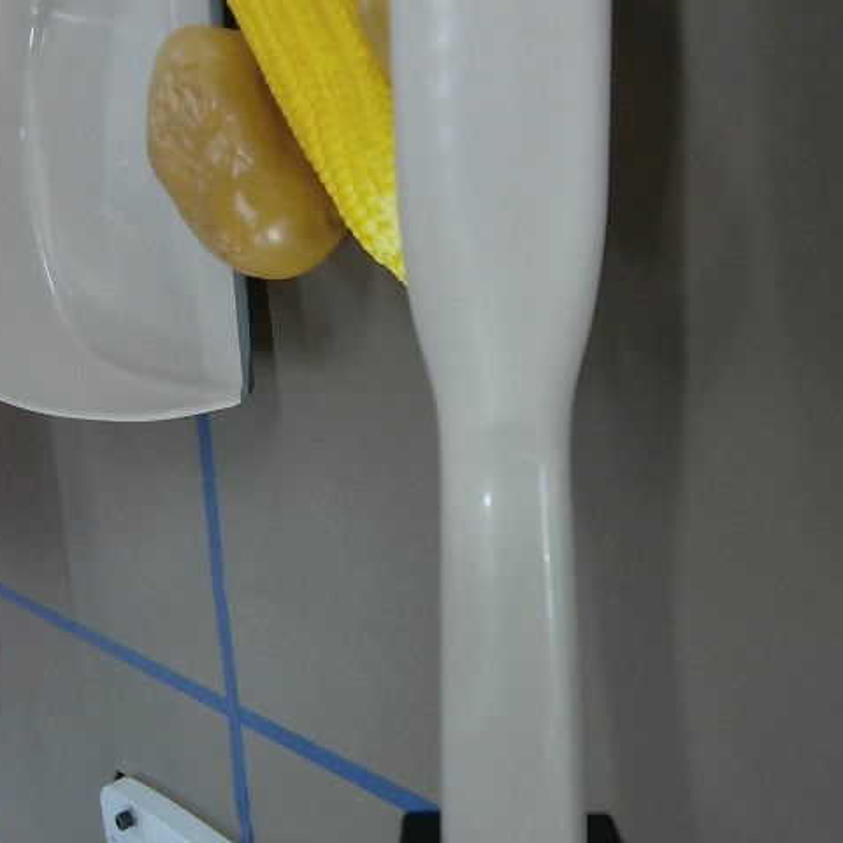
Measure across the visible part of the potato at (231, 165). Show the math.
True size ≈ 8.4 cm
Edge pixels: (165, 42), (291, 276)
Apparent size = √((291 − 165)² + (276 − 42)²) = 266 px
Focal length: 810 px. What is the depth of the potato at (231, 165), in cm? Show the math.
Distance from the camera = focal length × true size / apparent size = 810 × 8.4 / 266 = 25.6 cm
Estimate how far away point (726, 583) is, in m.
0.219
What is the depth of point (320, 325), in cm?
30.7
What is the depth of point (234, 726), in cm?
40.1
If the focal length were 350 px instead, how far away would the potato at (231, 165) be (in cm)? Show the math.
Distance from the camera = focal length × true size / apparent size = 350 × 8.4 / 266 = 11.1 cm
